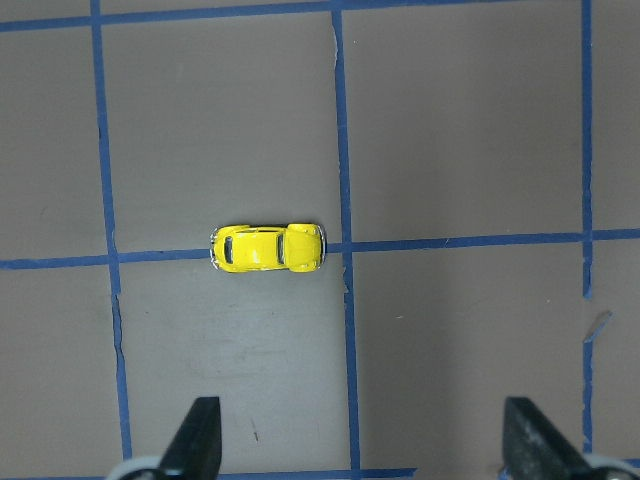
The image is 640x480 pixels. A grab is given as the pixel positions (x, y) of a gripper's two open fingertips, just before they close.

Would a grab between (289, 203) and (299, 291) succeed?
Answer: Yes

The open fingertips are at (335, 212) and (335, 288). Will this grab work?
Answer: No

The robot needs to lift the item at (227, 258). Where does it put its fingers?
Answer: [[266, 215], [267, 277]]

